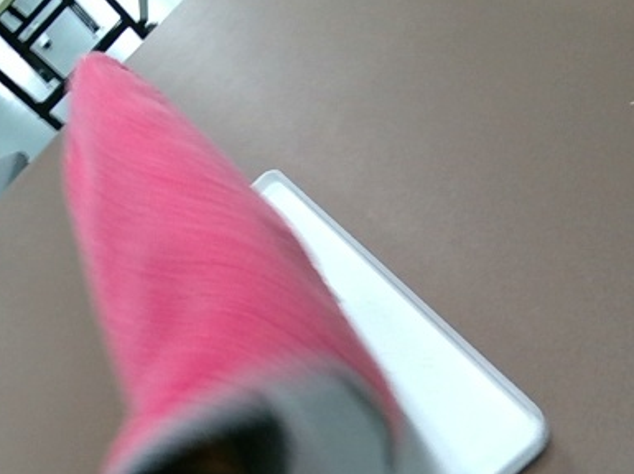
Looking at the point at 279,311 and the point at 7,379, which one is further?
the point at 7,379

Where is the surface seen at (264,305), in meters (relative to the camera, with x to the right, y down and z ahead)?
(-0.012, 0.016, 0.146)

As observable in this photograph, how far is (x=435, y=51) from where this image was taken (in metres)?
0.384

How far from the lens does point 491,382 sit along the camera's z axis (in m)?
0.239

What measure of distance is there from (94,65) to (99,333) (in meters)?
0.194

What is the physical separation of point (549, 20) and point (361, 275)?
0.532ft

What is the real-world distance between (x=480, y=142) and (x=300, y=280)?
0.611 ft

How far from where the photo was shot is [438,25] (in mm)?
397

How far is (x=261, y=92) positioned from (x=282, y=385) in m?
0.369

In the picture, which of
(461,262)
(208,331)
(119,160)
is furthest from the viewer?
(461,262)

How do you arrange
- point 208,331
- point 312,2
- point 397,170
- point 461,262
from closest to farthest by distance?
point 208,331 → point 461,262 → point 397,170 → point 312,2

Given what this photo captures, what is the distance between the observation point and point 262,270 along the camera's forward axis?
0.157 meters

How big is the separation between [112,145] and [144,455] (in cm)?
12.3

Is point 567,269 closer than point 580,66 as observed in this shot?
Yes

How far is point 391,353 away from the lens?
0.271 meters

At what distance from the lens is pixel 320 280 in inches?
7.08

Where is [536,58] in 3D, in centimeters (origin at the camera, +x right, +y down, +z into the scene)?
(10.6, -8.6, 33.5)

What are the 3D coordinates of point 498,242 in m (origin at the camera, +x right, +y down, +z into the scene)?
(0.075, 0.003, 0.279)

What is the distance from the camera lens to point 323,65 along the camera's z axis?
44.6 cm

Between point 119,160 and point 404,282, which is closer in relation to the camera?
point 119,160

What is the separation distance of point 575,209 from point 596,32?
0.338 ft

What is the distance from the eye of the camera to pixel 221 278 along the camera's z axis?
15.2 centimetres

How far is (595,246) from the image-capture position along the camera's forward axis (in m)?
0.254
